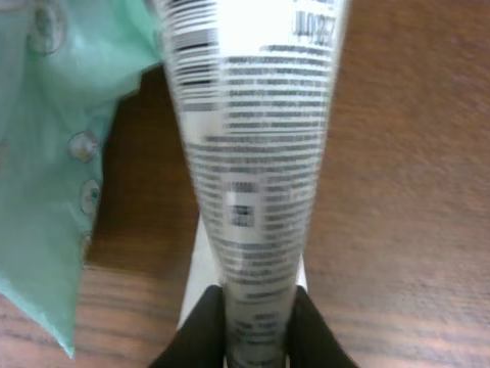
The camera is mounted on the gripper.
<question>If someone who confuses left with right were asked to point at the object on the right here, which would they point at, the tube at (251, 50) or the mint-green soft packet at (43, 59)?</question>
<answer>the mint-green soft packet</answer>
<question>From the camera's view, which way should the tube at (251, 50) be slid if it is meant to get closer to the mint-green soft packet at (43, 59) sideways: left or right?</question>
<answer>left</answer>
